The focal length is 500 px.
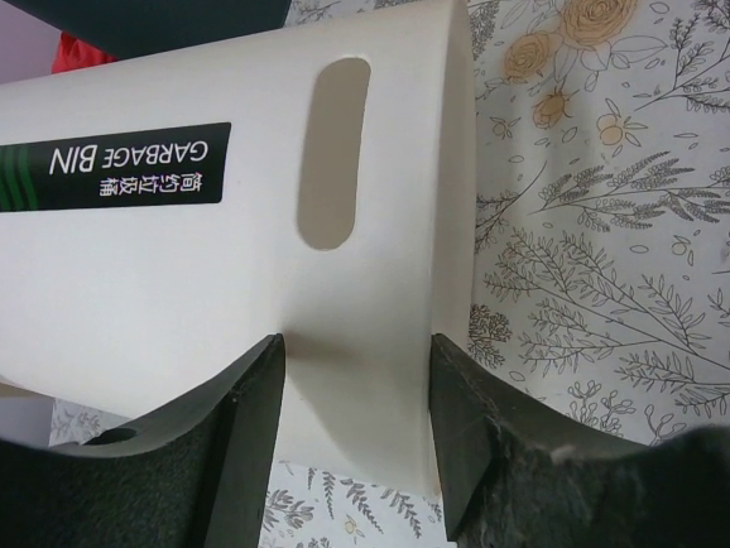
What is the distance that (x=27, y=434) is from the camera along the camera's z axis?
717mm

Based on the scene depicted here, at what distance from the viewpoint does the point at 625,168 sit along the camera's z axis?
0.819 ft

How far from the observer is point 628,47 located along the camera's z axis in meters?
0.256

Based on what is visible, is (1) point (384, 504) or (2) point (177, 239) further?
(1) point (384, 504)

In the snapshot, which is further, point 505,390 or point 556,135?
point 556,135

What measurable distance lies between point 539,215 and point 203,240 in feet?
0.632

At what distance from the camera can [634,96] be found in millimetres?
251

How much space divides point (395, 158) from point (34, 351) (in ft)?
0.530

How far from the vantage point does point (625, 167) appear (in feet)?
0.820

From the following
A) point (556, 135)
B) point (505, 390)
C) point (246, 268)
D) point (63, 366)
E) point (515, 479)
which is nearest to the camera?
point (515, 479)

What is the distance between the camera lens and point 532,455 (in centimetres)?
6.3

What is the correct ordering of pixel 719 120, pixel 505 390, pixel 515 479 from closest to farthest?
pixel 515 479, pixel 505 390, pixel 719 120

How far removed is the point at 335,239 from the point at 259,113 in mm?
47

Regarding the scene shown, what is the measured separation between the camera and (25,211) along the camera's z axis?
6.87 inches

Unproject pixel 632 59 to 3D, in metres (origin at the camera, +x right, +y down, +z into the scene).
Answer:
(0.136, -0.109, 0.254)

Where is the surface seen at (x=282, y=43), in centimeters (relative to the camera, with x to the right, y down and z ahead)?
(-2.7, -7.5, 16.0)

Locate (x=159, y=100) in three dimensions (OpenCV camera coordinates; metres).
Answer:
(-0.069, -0.058, 0.165)

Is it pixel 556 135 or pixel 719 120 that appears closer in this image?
pixel 719 120

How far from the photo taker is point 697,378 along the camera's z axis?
8.62 inches

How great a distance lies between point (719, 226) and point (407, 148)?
172 mm

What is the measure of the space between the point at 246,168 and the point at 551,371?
0.632 ft

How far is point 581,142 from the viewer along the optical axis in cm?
26.5

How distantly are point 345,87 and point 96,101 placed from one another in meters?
0.096
